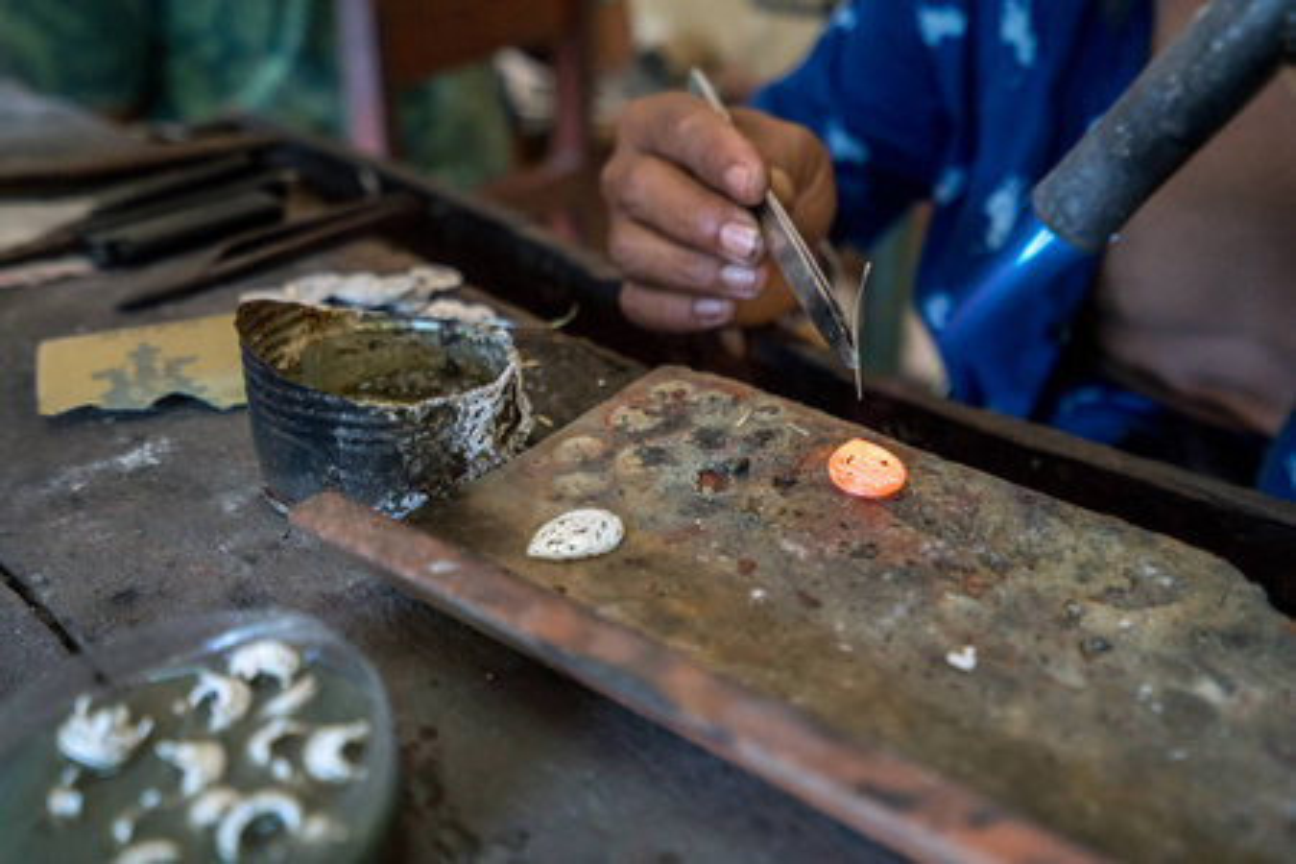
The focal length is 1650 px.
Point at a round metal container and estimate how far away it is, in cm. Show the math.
Position in the image: (375, 404)
Edges: (249, 390), (531, 419)
Size in the image = sqrt((531 - 249)^2 + (419 - 390)^2) = 283 px
Actual size: about 8.6 cm
Distance from the camera = focal length * actual size / size in the image = 1650 * 8.6 / 283 = 50.1 cm
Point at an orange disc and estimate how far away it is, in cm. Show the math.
Position in the image: (865, 470)
Edges: (830, 459), (902, 479)
Size in the image = sqrt((902 - 830)^2 + (479 - 459)^2) = 75 px
Actual size: about 2.2 cm
Distance from the camera = focal length * actual size / size in the image = 1650 * 2.2 / 75 = 48.4 cm
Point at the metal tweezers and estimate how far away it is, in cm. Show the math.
Position in the image: (802, 263)
Edges: (692, 70), (862, 396)
Size in the image = sqrt((862 - 692)^2 + (396 - 70)^2) = 368 px
Actual size: about 12.2 cm
Distance from the camera = focal length * actual size / size in the image = 1650 * 12.2 / 368 = 54.7 cm
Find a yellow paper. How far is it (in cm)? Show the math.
Position in the image: (142, 367)
Edges: (38, 378), (237, 358)
Size in the image = sqrt((237 - 38)^2 + (378 - 358)^2) = 200 px
Actual size: about 7.2 cm
Distance from the camera = focal length * actual size / size in the image = 1650 * 7.2 / 200 = 59.4 cm
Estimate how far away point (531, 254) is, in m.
0.701
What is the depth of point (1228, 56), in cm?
40.6
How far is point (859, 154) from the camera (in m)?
0.779
